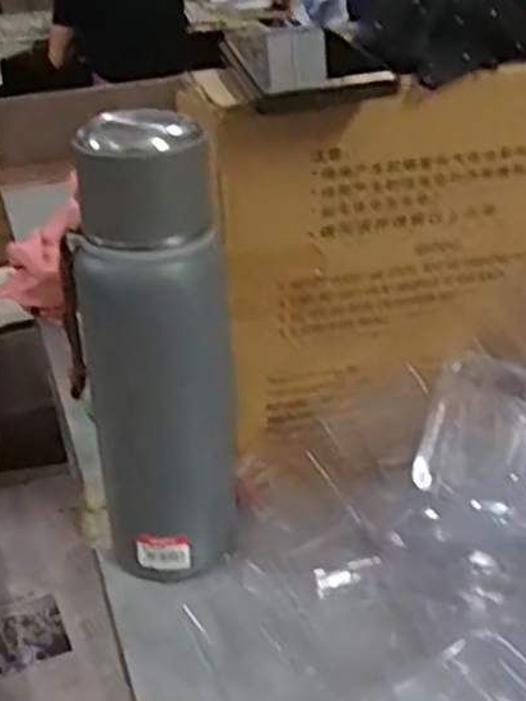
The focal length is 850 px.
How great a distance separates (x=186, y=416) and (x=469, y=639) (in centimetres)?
19.4

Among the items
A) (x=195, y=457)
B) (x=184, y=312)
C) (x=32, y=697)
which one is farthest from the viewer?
(x=32, y=697)

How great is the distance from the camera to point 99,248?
0.440m

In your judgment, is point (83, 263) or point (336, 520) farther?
point (336, 520)

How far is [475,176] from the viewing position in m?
0.544

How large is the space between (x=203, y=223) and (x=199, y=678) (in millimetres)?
243

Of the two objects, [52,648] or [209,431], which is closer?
[209,431]

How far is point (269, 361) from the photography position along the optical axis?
1.904 feet

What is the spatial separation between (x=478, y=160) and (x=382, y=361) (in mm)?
140

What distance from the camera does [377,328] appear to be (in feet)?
1.902

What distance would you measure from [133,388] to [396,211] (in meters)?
0.199

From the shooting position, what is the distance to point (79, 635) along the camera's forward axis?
951 mm

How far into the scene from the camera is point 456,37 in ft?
1.618

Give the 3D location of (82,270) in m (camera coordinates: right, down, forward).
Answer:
(-0.098, -0.043, 0.456)

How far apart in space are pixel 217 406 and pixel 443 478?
0.139 metres

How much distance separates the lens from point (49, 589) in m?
1.047

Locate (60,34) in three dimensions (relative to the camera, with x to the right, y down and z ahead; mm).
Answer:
(-622, -955, 2637)

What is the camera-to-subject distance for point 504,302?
1.929 ft

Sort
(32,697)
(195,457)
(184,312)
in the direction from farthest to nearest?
1. (32,697)
2. (195,457)
3. (184,312)

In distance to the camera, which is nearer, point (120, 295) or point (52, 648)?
point (120, 295)

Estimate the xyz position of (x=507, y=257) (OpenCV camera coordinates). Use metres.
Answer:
(0.157, -0.059, 0.578)

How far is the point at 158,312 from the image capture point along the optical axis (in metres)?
0.455

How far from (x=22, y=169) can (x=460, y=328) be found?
1068 mm
